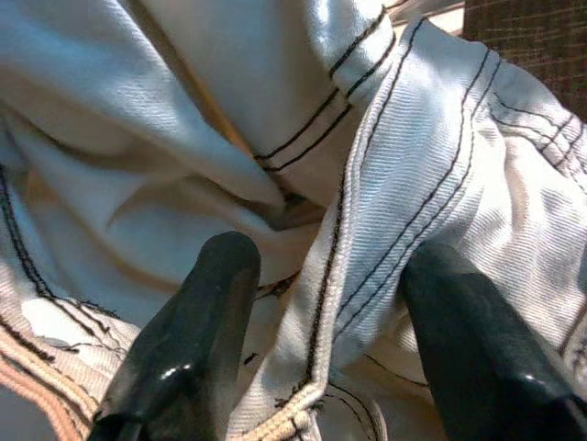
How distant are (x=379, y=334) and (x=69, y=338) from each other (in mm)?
90

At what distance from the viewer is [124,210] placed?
12.5 cm

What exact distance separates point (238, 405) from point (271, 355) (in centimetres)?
1.5

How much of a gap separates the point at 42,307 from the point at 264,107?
0.092m

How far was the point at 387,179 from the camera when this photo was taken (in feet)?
0.285

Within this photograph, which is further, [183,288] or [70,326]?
[70,326]

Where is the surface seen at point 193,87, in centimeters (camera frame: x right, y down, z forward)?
(-2.7, -3.5, 9.9)

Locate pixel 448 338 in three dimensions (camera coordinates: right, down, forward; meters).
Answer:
(0.029, 0.023, 0.071)

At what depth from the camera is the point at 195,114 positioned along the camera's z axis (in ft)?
0.326

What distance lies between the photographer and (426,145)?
8.9cm

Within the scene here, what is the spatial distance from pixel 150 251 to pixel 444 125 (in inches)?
3.99

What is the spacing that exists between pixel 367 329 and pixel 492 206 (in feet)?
0.152

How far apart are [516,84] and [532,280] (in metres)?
0.065

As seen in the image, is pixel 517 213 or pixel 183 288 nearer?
pixel 183 288

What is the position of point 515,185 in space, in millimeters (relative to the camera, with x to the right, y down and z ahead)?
(62, -10, 105)

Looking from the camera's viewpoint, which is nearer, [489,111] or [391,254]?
[391,254]

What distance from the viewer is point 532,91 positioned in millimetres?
123

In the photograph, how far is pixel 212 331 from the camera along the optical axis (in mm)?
65

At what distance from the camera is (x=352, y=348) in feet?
0.305

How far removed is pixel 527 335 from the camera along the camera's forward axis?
6.1cm

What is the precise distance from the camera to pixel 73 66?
0.085 metres
